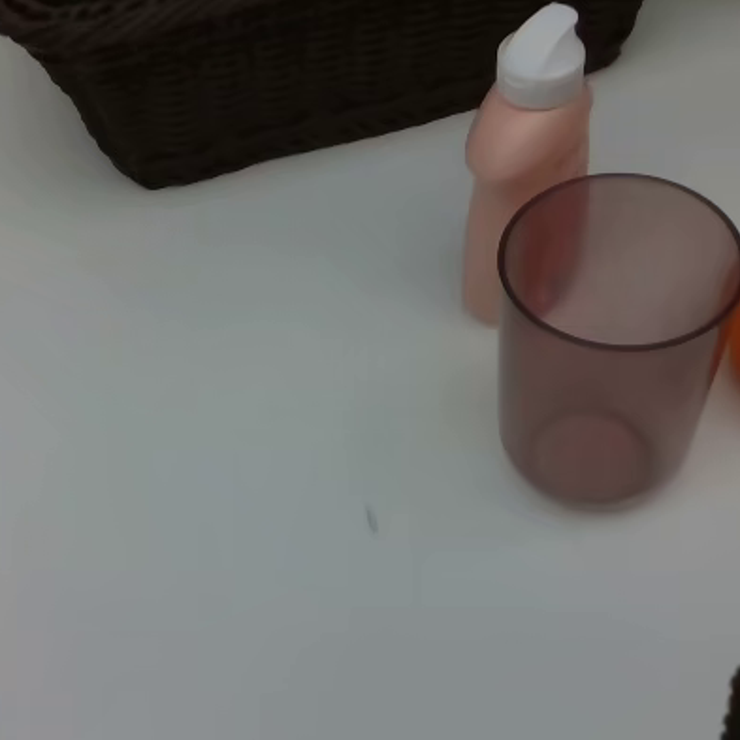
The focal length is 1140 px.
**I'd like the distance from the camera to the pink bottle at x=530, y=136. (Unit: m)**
Estimated at 0.384 meters.

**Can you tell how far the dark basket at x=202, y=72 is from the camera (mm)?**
About 458 millimeters from the camera.

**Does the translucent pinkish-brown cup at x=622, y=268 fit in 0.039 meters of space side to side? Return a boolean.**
False

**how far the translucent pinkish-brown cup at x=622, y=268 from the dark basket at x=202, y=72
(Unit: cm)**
Somewhere around 18.8 centimeters.

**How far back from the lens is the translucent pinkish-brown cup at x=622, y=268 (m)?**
The camera is 0.378 meters from the translucent pinkish-brown cup at x=622, y=268.

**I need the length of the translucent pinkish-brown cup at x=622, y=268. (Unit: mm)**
around 108 millimeters

